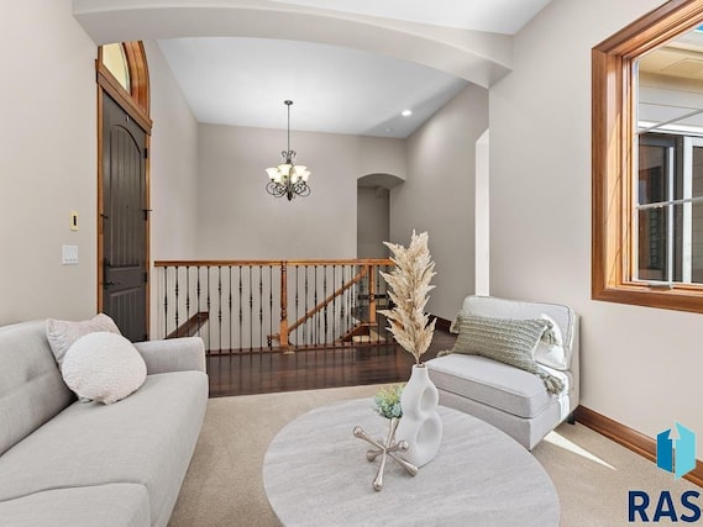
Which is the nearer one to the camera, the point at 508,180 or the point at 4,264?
the point at 4,264

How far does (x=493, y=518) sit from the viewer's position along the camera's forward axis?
1.03 metres

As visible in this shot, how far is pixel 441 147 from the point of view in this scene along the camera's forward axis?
224 inches

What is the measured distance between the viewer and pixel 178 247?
4.95 meters

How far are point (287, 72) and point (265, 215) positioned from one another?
264 centimetres

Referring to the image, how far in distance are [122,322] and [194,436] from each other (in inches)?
73.7

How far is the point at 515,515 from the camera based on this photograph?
1.04 m

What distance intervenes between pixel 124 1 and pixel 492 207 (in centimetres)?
322

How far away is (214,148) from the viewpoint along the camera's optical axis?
624 centimetres

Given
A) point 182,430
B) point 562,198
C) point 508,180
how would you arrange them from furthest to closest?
1. point 508,180
2. point 562,198
3. point 182,430

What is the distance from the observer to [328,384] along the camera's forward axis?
3246mm

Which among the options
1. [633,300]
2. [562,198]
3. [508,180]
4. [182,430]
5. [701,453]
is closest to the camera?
[182,430]

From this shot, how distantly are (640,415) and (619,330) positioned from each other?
482 mm

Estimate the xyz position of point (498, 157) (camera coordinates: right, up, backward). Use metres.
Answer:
(1.30, 0.94, -3.43)

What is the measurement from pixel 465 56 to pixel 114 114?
286 cm

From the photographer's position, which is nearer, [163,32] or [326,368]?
[163,32]

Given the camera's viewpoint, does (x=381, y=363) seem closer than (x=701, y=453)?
No

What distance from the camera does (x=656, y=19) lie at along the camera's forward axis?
216 cm

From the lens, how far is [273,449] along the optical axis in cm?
134

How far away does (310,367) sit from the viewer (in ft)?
12.3

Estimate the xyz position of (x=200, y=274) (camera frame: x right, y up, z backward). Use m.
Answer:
(-2.37, -0.17, -5.87)

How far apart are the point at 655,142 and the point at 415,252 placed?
6.89 feet

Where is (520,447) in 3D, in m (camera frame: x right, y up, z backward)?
(0.61, -0.66, -1.40)
